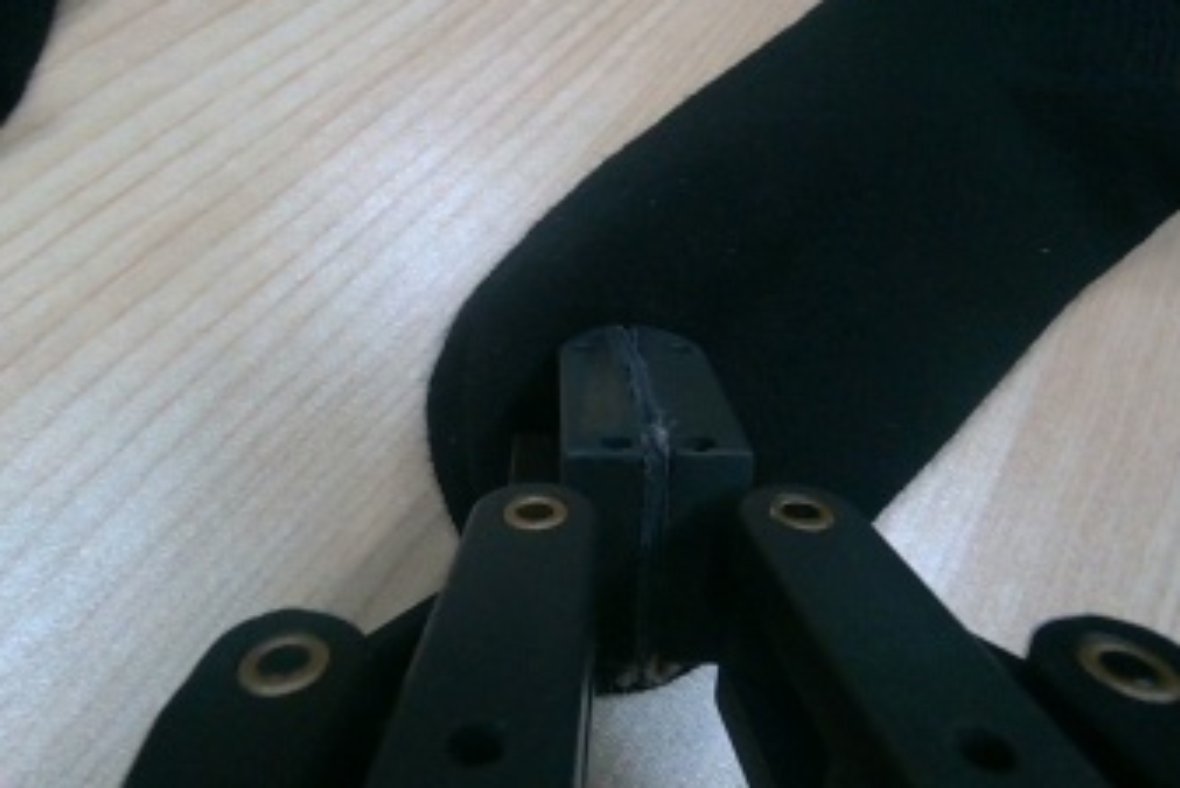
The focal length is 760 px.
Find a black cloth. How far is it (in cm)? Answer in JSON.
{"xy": [859, 218], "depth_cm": 13.4}
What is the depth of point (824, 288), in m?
0.12
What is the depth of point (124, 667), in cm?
9.1
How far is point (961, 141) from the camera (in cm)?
15.2
